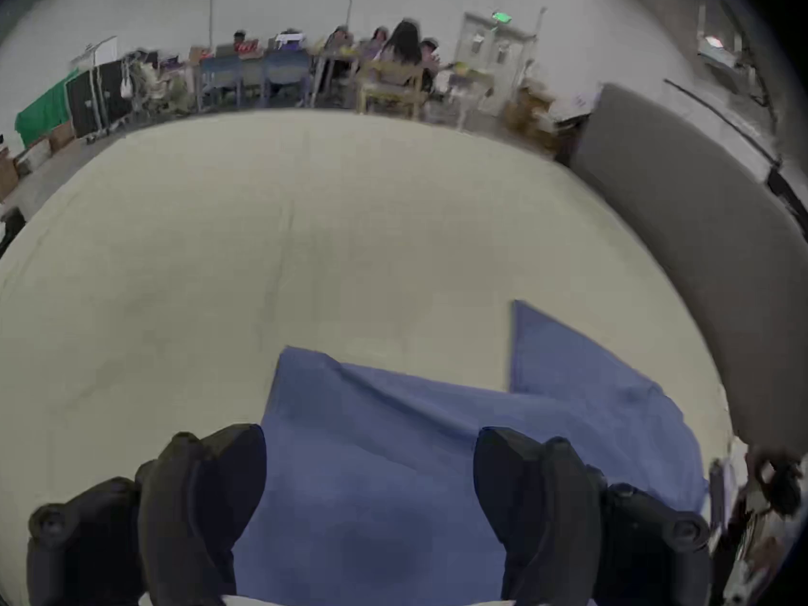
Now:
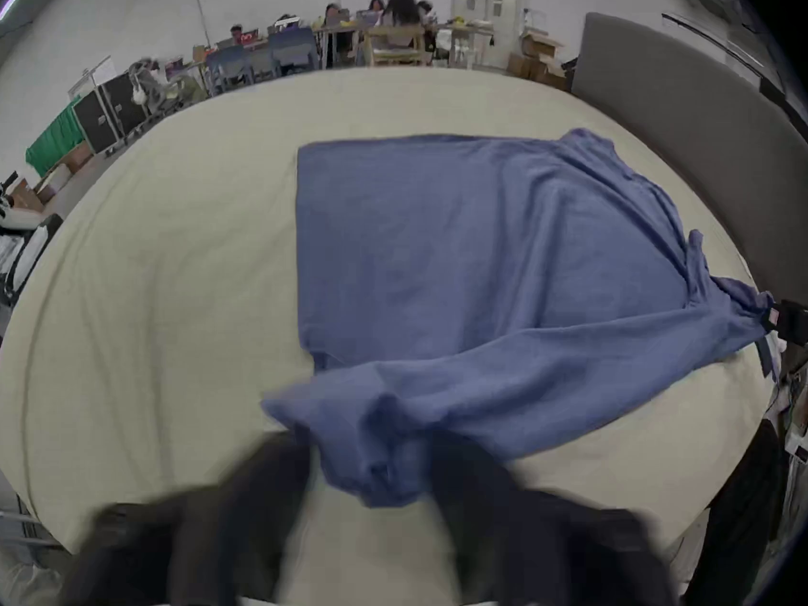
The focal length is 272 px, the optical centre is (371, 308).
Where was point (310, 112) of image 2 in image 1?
[253, 197]
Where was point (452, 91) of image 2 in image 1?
[446, 174]
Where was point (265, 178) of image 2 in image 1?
[159, 363]
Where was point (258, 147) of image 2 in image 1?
[168, 269]
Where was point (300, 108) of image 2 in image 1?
[246, 181]
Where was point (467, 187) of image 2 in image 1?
[438, 453]
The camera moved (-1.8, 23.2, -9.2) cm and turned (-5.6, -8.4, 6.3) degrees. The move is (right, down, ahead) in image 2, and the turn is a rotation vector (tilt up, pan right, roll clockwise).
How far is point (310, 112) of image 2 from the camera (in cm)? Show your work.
Match in image 1: (253, 197)
Lens distortion: too large to triangulate
Estimated depth ≈ 49.1 cm
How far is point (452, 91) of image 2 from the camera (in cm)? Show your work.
Match in image 1: (446, 174)
Lens distortion: too large to triangulate
Estimated depth ≈ 58.0 cm
